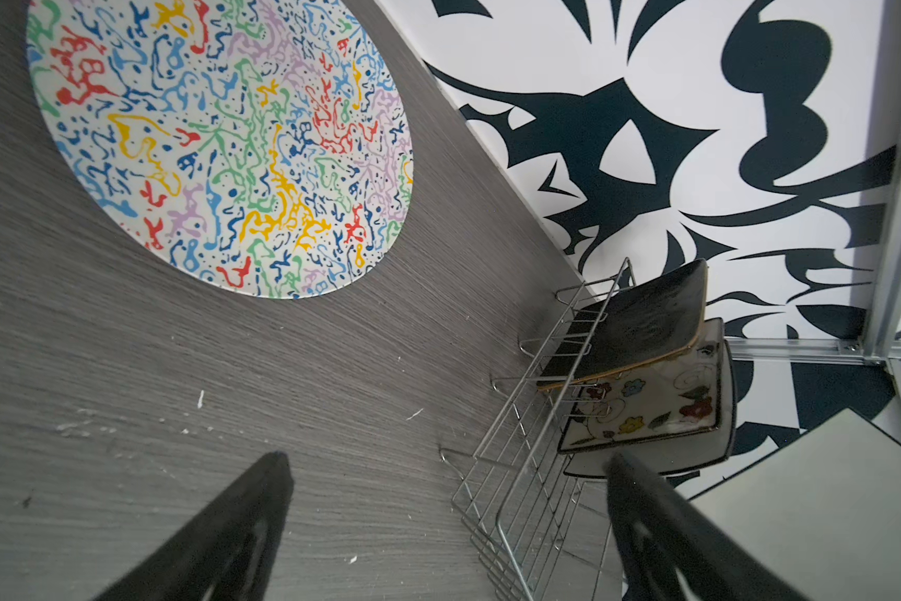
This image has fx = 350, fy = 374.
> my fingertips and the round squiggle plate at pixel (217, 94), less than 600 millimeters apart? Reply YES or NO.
YES
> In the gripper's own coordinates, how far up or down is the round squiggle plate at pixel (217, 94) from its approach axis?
83 millimeters up
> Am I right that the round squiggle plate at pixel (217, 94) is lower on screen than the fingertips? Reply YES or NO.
NO
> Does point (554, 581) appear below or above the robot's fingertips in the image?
below
